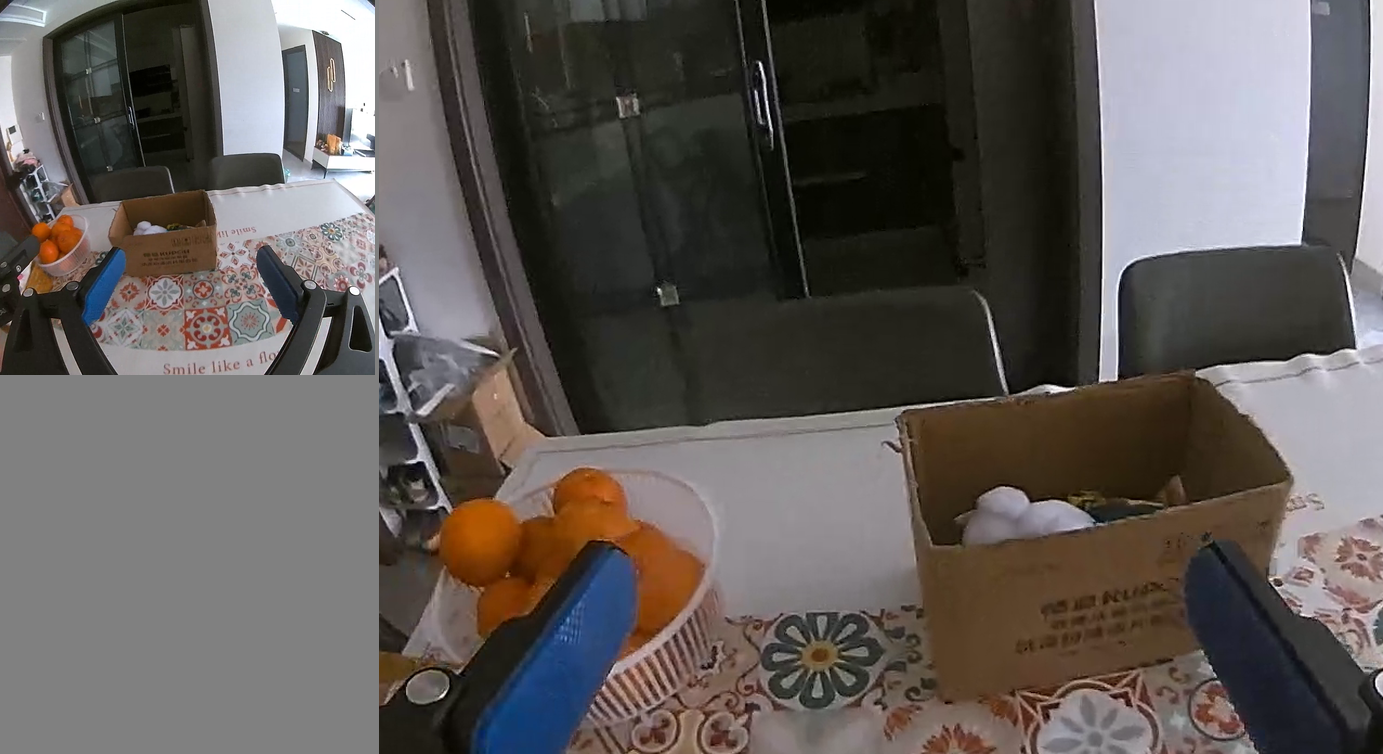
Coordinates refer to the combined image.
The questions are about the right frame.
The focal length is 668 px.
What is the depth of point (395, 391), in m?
1.405
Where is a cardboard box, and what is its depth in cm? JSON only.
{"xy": [1091, 575], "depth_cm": 36.4}
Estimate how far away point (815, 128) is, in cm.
237.5
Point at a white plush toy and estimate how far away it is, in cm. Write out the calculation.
Position in the image: (1015, 517)
Endpoints: (959, 520), (1068, 504)
Size in pixels = sqrt((1068 - 959)^2 + (520 - 504)^2) = 110 px
Actual size ≈ 7.5 cm
Distance from the camera = focal length * actual size / size in pixels = 668 * 7.5 / 110 = 45.5 cm
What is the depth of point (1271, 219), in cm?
154.0
